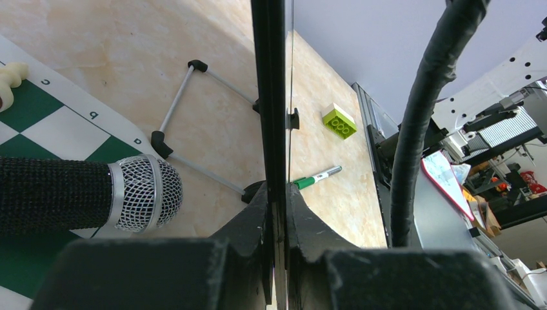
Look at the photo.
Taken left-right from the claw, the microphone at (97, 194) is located 99 mm left.
